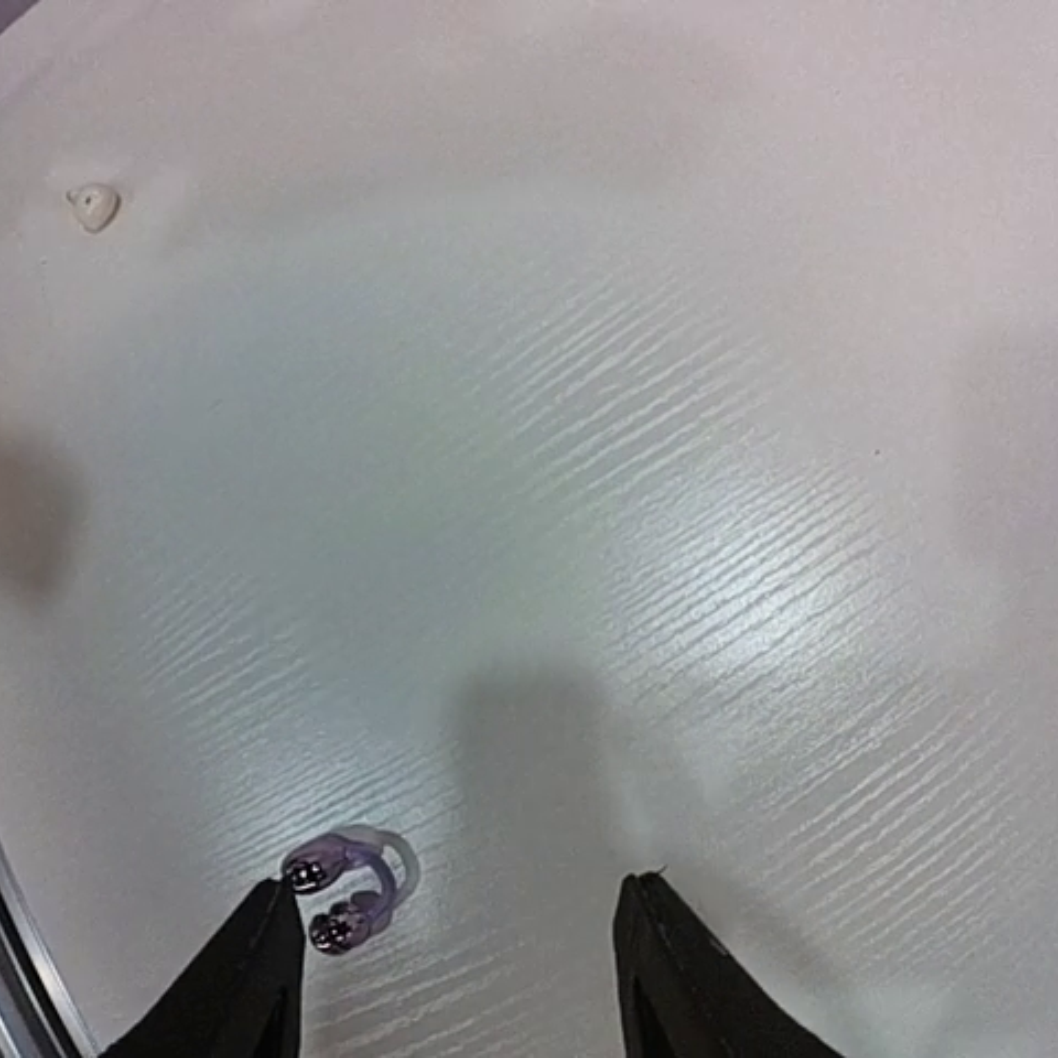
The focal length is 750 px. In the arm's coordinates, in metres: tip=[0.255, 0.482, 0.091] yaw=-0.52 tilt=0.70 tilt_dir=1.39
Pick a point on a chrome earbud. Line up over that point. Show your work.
Chrome earbud: pixel (320, 860)
Where the gripper would land: (547, 820)
Offset right in the image ≈ -0.054 m
Offset up in the image ≈ -0.010 m
Image right, in the arm's axes = (cos(yaw), sin(yaw)) = (cos(-0.52), sin(-0.52)) = (0.868, -0.497)
Image up, in the arm's axes = (-sin(yaw), cos(yaw)) = (0.497, 0.868)
Move = offset right · image right + offset up · image up = -0.054 · (0.868, -0.497) + (-0.010) · (0.497, 0.868) = (-0.052, 0.018) m
Target = tip + move = (0.255, 0.482) + (-0.052, 0.018) = (0.203, 0.500) m
Distance to move = √((-0.052)² + 0.018²) = 0.055 m
Lined up before moving (within 0.02 m)? 0.055 ≥ 0.02, so no
